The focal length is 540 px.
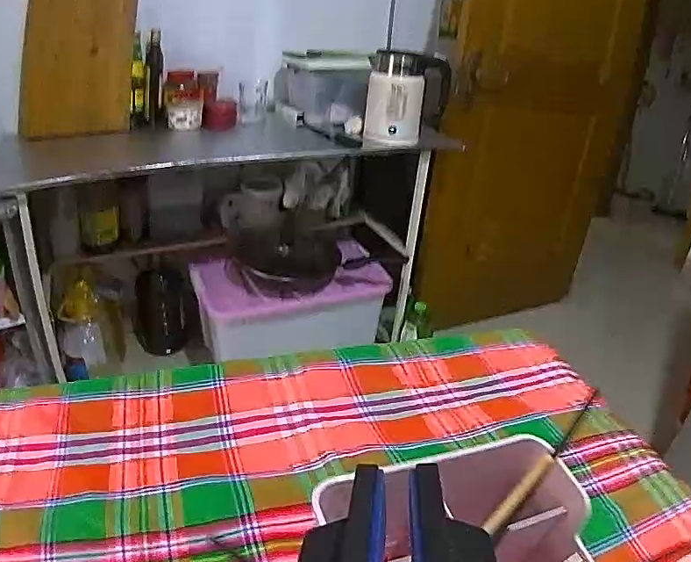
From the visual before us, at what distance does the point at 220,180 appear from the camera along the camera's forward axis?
61.44 inches

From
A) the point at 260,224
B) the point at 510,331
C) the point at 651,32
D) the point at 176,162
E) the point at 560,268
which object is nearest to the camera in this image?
the point at 510,331

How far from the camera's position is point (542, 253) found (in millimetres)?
1990

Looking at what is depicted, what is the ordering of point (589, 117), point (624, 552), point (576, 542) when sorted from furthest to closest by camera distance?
point (589, 117), point (624, 552), point (576, 542)

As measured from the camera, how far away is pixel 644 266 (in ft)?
8.717

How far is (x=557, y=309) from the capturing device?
6.990ft

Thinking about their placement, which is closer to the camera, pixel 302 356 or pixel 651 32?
pixel 302 356

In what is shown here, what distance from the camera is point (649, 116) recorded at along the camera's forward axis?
3.165 metres

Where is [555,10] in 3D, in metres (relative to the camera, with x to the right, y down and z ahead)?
(0.626, -0.869, 1.446)

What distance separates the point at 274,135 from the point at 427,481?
1330 mm

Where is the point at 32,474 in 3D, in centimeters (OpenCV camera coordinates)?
(-28.9, 16.4, 40.7)

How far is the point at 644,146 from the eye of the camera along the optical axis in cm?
327.2

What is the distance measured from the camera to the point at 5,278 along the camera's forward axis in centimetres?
105.0

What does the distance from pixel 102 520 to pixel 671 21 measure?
12.702 feet

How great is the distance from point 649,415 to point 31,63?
2198 mm

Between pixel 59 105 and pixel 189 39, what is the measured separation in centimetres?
40.9

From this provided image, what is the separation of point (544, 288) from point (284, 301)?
119.2 cm

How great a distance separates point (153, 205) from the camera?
57.41 inches

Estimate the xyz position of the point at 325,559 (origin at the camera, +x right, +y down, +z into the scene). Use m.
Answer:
(-0.004, 0.048, 0.085)

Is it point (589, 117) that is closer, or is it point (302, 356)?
point (302, 356)

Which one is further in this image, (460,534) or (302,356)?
(302,356)

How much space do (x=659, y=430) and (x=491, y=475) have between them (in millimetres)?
1579

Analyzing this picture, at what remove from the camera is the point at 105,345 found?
147.8 cm
